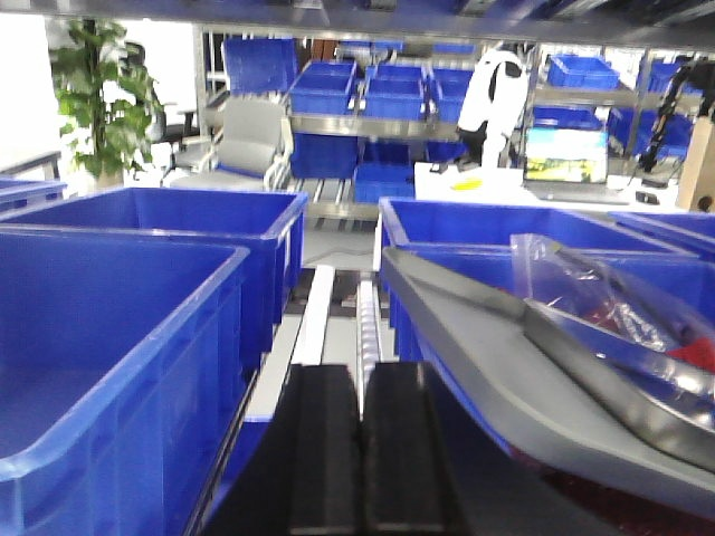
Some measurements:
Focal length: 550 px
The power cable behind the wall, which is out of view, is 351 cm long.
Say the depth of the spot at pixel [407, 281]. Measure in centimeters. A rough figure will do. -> about 46 centimetres
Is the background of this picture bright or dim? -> The background is very bright, with some areas washed out to white.
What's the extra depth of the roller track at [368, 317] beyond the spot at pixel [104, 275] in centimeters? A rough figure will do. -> about 23 centimetres
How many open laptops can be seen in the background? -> just one
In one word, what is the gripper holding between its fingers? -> Nothing
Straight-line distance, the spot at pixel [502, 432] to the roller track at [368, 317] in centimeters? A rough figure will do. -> about 57 centimetres
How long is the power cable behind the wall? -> 351 cm
